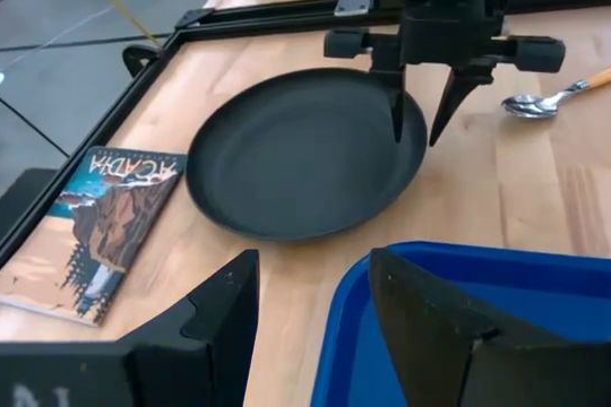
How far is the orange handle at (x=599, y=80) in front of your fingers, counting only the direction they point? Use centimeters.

30.1 cm forward.

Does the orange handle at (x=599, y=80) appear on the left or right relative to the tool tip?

It's right for the orange handle at (x=599, y=80).

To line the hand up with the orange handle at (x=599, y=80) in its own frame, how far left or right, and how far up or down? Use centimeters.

It's 31.7 cm right and 5.0 cm up.

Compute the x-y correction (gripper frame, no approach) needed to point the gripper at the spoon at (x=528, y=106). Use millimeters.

You'd move 237 mm right and 26 mm up.

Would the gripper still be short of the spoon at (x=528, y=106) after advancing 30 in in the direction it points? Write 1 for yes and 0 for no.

0

